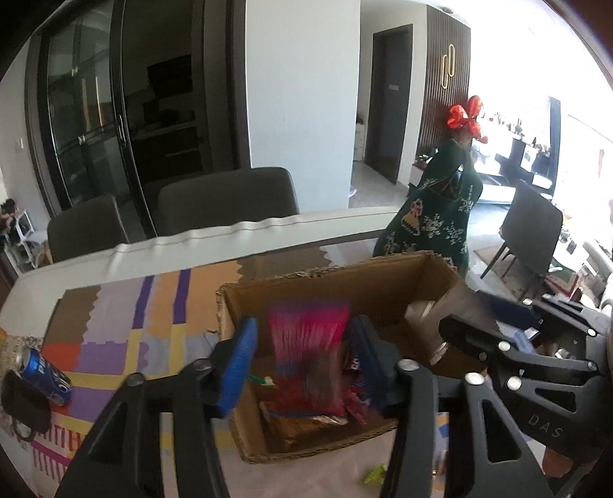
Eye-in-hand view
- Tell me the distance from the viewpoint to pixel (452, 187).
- It's about 11.3 in away.
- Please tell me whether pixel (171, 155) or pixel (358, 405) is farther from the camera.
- The more distant is pixel (171, 155).
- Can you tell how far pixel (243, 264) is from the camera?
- I'd say 17.2 in.
